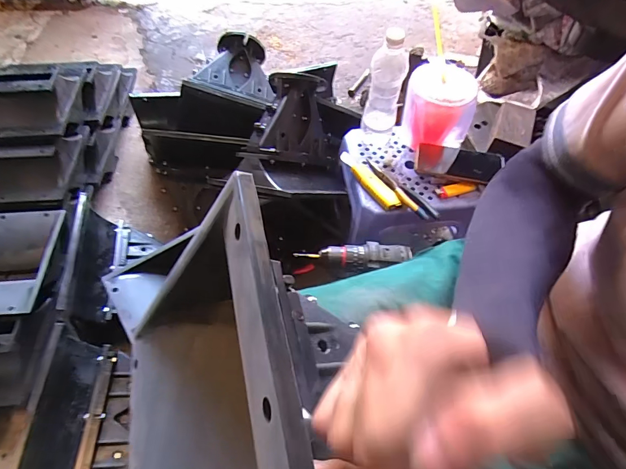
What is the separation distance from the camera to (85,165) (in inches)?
35.12

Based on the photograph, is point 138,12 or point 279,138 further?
point 138,12

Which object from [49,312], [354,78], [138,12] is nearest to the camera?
[49,312]

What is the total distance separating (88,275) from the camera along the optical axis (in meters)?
0.66

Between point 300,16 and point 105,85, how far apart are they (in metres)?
0.96

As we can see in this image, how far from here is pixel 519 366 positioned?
137 millimetres

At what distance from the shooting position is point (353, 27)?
150.3 centimetres

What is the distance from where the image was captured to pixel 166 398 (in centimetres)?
27.7

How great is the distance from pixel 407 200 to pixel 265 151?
263 mm

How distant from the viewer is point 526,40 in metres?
1.00

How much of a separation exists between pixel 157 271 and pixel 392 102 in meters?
0.52

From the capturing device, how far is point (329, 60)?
139.7 cm

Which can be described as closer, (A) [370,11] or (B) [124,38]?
(B) [124,38]

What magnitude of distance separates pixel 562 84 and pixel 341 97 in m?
0.61

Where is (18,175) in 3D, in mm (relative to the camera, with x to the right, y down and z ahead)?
(-628, -126, 793)

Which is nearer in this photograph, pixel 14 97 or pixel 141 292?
pixel 141 292

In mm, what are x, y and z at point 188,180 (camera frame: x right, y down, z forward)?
(-268, -116, 799)

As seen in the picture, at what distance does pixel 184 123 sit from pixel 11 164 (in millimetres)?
366

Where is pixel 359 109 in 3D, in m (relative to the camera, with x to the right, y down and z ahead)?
(0.153, -0.414, 1.224)

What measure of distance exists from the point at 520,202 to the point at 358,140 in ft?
1.65

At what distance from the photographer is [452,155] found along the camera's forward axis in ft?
2.43

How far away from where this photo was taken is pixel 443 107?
64.4cm

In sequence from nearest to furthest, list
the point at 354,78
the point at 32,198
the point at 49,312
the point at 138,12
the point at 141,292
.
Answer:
the point at 141,292 < the point at 49,312 < the point at 32,198 < the point at 354,78 < the point at 138,12
